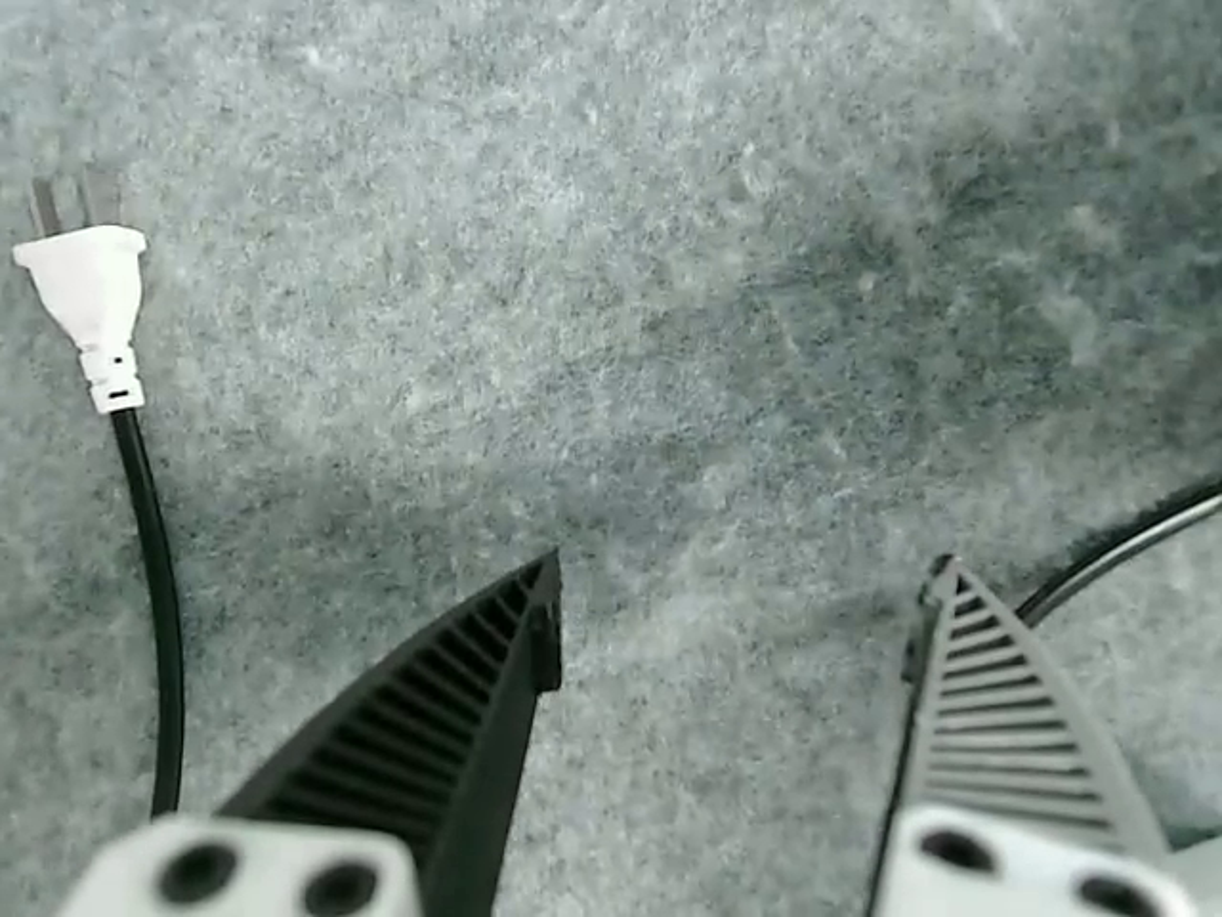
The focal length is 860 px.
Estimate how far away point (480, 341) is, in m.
0.184
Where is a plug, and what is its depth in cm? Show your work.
Position in the image: (83, 268)
Edge pixels: (51, 314), (138, 266)
Apparent size = √((138 − 51)² + (314 − 266)²) = 99 px
Physical size ≈ 2.1 cm
Depth = focal length × physical size / apparent size = 860 × 2.1 / 99 = 18.2 cm
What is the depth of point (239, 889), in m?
0.070
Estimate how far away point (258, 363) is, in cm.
19.0
